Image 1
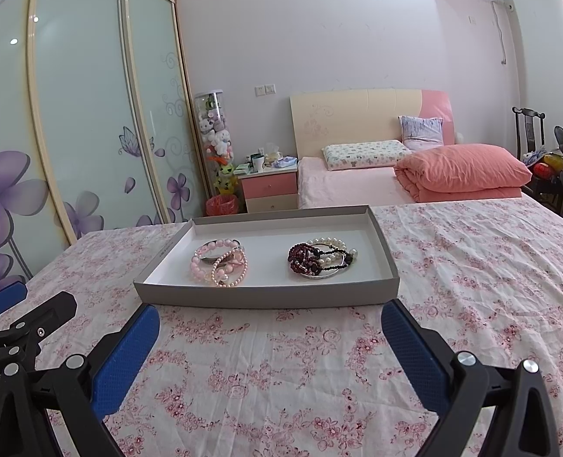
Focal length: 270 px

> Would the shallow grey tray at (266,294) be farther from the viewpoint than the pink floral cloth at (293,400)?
Yes.
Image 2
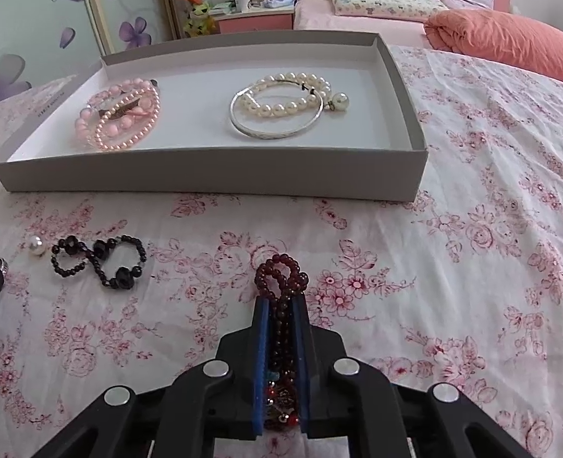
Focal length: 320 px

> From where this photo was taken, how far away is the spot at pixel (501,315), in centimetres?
Around 11.9 cm.
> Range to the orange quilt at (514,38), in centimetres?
Around 72.9 cm.
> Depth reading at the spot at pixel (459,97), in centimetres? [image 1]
Around 191.8 cm.
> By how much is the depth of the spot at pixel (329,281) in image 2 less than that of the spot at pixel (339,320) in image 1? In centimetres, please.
12.3 cm.
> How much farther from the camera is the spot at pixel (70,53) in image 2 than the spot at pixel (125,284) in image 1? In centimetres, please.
65.5 cm.
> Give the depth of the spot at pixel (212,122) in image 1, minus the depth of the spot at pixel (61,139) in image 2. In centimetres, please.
178.2 cm.
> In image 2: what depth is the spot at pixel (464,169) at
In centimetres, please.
Around 18.3 cm.
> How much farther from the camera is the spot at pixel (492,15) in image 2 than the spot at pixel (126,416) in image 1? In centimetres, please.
64.4 cm.
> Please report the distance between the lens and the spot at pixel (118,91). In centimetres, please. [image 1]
Around 120.3 cm.
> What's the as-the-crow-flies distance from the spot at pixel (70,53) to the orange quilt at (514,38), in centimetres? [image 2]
Around 174.4 cm.
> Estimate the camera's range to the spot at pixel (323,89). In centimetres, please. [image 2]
Around 23.7 cm.
